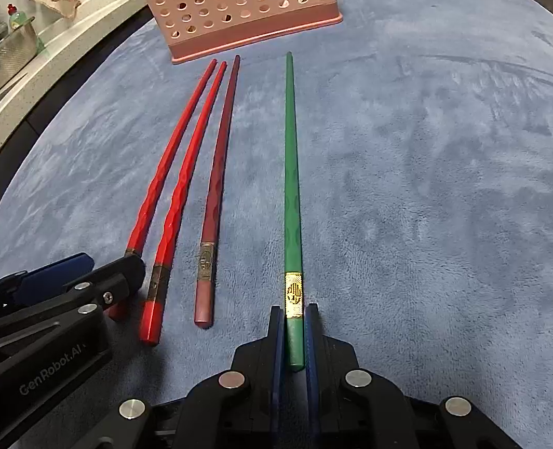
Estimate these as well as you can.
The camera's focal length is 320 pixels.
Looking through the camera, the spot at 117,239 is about 18 cm away.
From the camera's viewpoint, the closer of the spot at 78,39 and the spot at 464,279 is the spot at 464,279.
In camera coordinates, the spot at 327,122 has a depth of 19 cm.
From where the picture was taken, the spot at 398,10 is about 27 cm away.
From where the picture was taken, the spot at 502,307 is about 10 cm away.
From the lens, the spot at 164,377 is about 12 cm away.
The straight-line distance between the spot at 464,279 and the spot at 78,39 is 66 cm.
